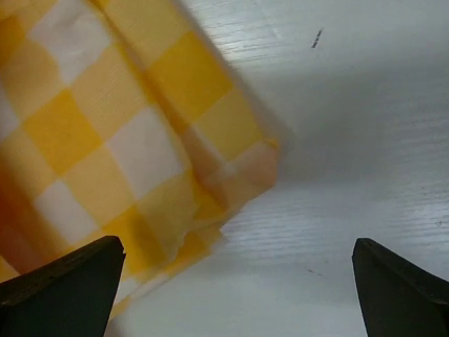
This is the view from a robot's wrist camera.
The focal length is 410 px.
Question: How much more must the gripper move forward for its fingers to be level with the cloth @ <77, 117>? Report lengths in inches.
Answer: 1.7 inches

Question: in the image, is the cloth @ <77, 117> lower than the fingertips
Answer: no

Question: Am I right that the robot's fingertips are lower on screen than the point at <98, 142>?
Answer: yes

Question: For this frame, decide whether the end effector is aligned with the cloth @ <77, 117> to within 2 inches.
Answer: no

